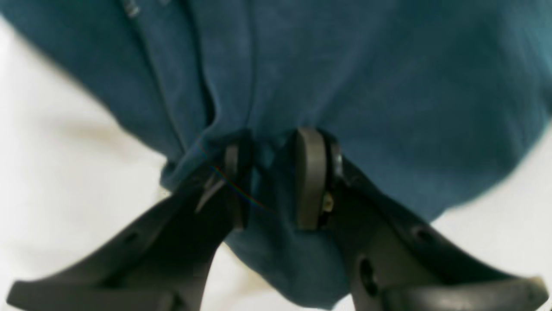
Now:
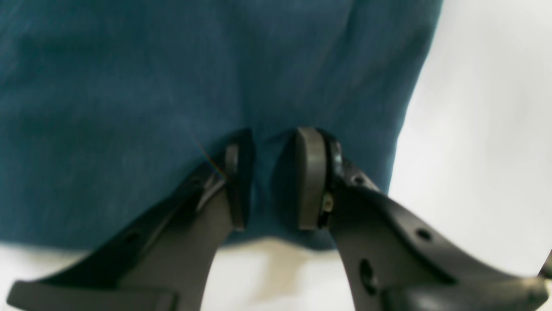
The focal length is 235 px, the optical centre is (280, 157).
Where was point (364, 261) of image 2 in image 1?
on the gripper
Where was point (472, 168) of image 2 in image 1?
[516, 236]
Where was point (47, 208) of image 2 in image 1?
hidden
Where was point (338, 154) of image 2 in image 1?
on the gripper
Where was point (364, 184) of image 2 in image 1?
on the gripper
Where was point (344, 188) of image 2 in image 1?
on the gripper
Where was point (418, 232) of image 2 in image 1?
on the gripper
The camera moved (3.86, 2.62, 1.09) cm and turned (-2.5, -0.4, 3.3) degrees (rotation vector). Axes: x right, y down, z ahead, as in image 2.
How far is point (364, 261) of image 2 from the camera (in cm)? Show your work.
In image 1: it moves with the camera, so can't triangulate
Depth by eye ~ 7.7 cm
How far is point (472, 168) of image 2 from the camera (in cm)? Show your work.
In image 1: (516, 236)
Lens distortion: small
Corrected for the turn = (516, 236) rotated by (2.5, 0.4, -3.3) degrees = (520, 212)
Shift in x = 520 - 472 = 48 px
Pixels from centre = 520 - 280 = 240 px
Depth = (focal length * move right - pixels from centre * move ahead) / shift = (235 * 3.86 - 240 * 1.09) / 48 = (907.1 - 261.6) / 48 = 645.5 / 48 = 13.4 cm
